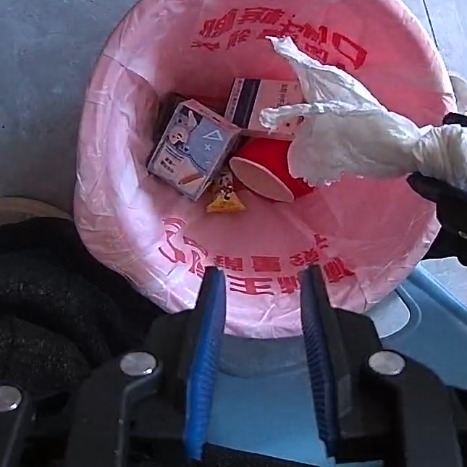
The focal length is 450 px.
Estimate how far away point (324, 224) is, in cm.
40.3
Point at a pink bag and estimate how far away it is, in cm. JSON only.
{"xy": [200, 32], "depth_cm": 33.4}
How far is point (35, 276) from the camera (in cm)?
23.3
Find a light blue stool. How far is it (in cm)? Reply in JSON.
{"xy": [264, 410], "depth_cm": 31.3}
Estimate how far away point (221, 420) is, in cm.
30.7
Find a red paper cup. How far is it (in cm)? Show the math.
Pixel: (260, 162)
Endpoints: (252, 139), (284, 201)
Size in pixels = √((284 - 252)² + (201 - 139)²) = 70 px
Real size ≈ 7.5 cm
Distance from the camera = focal length × real size / size in pixels = 450 × 7.5 / 70 = 48.2 cm
